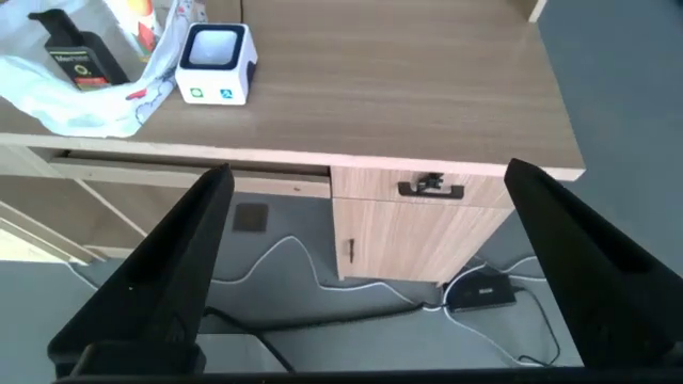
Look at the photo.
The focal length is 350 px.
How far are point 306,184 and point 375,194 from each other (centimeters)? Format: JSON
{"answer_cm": 11.5}

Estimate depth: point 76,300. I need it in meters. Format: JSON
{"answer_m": 1.028}

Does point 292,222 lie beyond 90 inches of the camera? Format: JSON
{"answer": false}

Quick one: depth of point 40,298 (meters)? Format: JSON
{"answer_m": 1.026}

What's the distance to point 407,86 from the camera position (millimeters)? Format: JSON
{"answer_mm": 549}

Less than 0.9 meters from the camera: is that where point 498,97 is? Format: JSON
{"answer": true}

